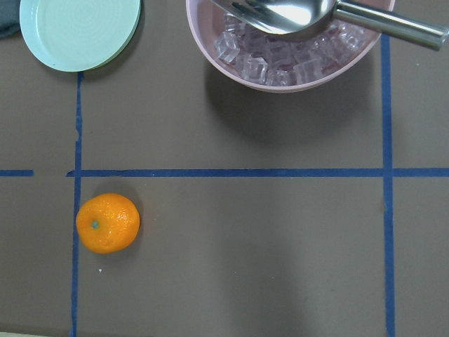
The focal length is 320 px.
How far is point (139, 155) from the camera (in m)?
0.438
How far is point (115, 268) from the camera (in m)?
0.438
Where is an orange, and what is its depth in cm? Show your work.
Position in the image: (108, 219)
Endpoints: (95, 197), (121, 249)
Span in the image = √((121 - 95)² + (249 - 197)²) = 58 px
Physical span ≈ 7.2 cm
Depth = focal length · physical span / span in the image = 320 · 7.2 / 58 = 39.7 cm
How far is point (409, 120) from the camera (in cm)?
37.5
